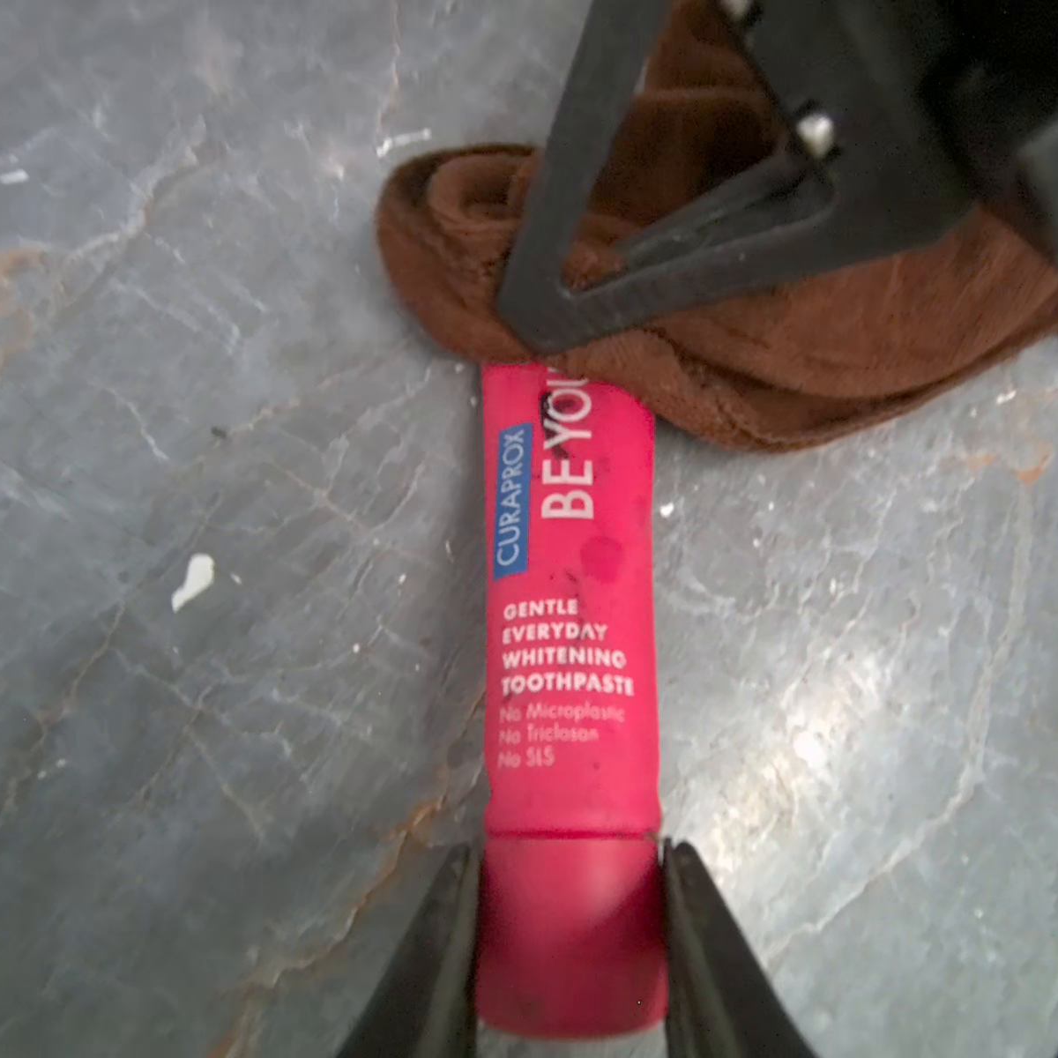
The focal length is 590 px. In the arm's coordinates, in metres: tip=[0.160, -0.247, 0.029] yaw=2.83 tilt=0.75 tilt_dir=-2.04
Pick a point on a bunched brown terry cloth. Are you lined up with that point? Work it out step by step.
Bunched brown terry cloth: pixel (781, 348)
Spot straight below the gripper: (549, 836)
Error right in the image ≈ 0.043 m
Error up in the image ≈ 0.091 m
Image right, in the arm's axes = (cos(yaw), sin(yaw)) = (cos(2.83), sin(2.83)) = (-0.952, 0.307)
Image up, in the arm's axes = (-sin(yaw), cos(yaw)) = (-0.307, -0.952)
Move = error right × image right + error up × image up = 0.043 × (-0.952, 0.307) + 0.091 × (-0.307, -0.952) = (-0.069, -0.073) m
Target = tip + move = (0.160, -0.247) + (-0.069, -0.073) = (0.091, -0.320) m
Length of the move = √((-0.069)² + (-0.073)²) = 0.100 m
Lined up (within 0.02 m)? 0.100 ≥ 0.02, so no
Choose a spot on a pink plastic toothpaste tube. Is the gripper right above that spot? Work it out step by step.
Pink plastic toothpaste tube: pixel (566, 640)
Spot straight below the gripper: (549, 836)
Error right in the image ≈ -0.002 m
Error up in the image ≈ 0.033 m
Image right, in the arm's axes = (cos(yaw), sin(yaw)) = (cos(2.83), sin(2.83)) = (-0.952, 0.307)
Image up, in the arm's axes = (-sin(yaw), cos(yaw)) = (-0.307, -0.952)
Move = error right × image right + error up × image up = -0.002 × (-0.952, 0.307) + 0.033 × (-0.307, -0.952) = (-0.008, -0.032) m
Target = tip + move = (0.160, -0.247) + (-0.008, -0.032) = (0.152, -0.279) m
Length of the move = √((-0.008)² + (-0.032)²) = 0.033 m
Lined up (within 0.02 m)? 0.033 ≥ 0.02, so no
